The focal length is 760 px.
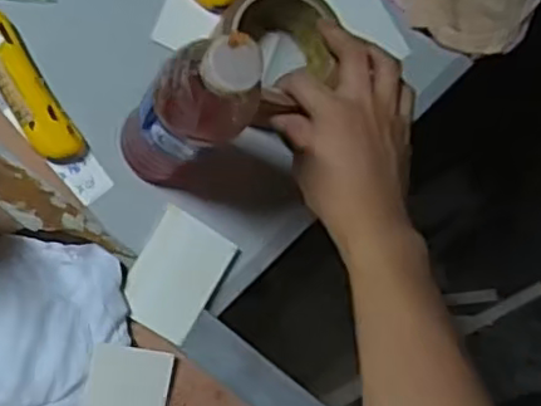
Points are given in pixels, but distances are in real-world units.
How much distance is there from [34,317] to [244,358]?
0.166 meters

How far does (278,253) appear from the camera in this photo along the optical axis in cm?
63.3

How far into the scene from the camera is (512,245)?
1.737 meters

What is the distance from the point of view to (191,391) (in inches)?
22.76

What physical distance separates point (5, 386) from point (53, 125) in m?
0.197

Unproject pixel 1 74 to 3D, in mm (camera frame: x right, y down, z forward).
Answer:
(-201, -96, 549)

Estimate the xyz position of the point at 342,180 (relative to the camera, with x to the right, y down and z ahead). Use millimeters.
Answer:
(44, -14, 531)

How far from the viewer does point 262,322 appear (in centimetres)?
138.3

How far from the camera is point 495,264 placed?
5.680 ft

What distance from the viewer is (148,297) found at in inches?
22.51

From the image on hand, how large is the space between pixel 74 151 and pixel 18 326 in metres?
0.140

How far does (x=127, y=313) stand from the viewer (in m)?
0.560

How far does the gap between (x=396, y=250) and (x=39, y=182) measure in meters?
0.258

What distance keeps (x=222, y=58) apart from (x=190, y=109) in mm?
43

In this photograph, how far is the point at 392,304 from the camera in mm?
490

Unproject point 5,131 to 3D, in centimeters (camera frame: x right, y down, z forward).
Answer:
(-19.9, -5.4, 55.2)

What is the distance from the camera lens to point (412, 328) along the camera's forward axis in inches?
18.77
